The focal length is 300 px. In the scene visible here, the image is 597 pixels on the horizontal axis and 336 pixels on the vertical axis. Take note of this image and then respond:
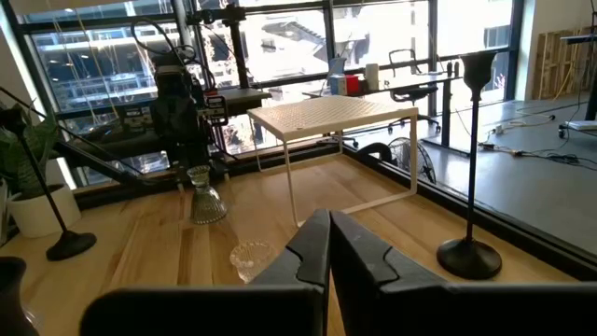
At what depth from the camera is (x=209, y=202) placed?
1.790 ft

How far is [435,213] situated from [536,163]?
288.9 cm

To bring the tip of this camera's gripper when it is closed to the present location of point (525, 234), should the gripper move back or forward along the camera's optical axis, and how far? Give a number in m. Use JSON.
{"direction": "forward", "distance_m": 0.256}

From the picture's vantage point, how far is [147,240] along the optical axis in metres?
0.49

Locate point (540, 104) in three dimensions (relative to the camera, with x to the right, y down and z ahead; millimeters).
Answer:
(3467, -947, 4405)

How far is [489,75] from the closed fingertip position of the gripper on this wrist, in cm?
25.8

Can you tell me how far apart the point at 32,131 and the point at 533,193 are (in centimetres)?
275.2

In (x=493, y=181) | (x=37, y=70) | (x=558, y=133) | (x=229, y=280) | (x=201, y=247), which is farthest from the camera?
(x=558, y=133)

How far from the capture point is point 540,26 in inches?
169.79

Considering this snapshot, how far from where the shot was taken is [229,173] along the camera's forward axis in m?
0.74

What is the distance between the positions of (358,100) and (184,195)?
1.406 feet

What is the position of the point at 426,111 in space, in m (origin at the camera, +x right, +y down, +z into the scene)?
(1.524, -0.712, 3.773)

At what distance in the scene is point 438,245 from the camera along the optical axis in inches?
15.31

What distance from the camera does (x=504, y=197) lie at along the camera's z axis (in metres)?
2.21

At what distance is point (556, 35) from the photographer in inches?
172.36

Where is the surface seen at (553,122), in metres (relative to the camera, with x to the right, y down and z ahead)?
(2.973, -0.546, 3.578)

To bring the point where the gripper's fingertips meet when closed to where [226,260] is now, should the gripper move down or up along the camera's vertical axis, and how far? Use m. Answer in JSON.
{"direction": "down", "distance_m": 0.109}

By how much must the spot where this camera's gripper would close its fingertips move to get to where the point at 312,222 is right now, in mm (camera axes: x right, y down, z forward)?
(-8, -2, -18)

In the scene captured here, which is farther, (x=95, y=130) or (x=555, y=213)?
(x=555, y=213)

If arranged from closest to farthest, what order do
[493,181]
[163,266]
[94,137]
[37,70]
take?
1. [163,266]
2. [94,137]
3. [493,181]
4. [37,70]

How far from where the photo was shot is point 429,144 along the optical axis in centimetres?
342.2

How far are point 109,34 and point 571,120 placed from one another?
16.479 ft

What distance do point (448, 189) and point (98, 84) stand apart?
3589 millimetres

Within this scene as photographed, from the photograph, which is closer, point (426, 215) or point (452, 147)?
point (426, 215)

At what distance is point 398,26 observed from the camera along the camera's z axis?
378.1cm

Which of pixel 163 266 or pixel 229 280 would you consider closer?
pixel 229 280

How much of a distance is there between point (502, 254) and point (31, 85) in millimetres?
3793
